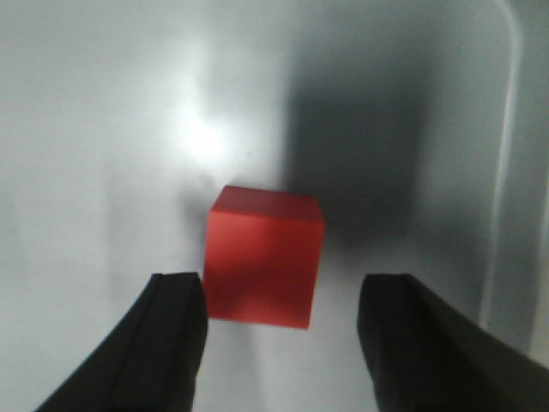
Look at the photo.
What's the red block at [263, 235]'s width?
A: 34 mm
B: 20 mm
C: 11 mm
A

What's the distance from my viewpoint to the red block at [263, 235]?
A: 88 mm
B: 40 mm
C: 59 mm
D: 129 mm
D

